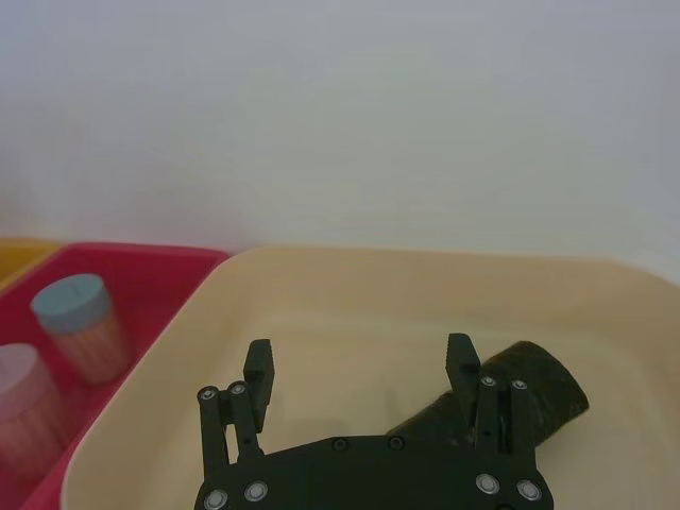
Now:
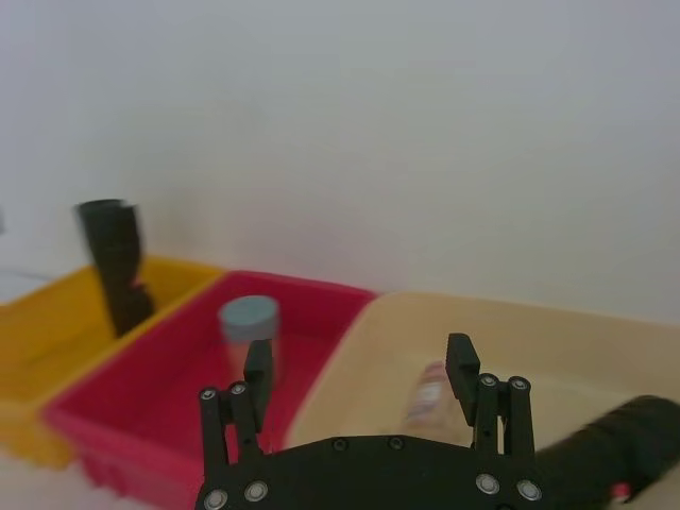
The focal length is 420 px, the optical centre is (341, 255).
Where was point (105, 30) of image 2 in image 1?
out of view
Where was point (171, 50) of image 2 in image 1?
out of view
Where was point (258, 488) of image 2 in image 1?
on the gripper
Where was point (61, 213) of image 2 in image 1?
out of view
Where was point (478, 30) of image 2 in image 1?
out of view
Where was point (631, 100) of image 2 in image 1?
out of view
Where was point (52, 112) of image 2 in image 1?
out of view
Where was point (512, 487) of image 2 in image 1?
on the gripper
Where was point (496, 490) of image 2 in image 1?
on the gripper
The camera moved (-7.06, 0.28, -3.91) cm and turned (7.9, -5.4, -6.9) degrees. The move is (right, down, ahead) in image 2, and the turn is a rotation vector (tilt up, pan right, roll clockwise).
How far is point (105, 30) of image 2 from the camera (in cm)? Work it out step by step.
In image 1: out of view, so can't triangulate
Depth ≈ 41.0 cm
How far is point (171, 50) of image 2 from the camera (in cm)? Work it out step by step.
In image 1: out of view, so can't triangulate
Depth ≈ 39.9 cm
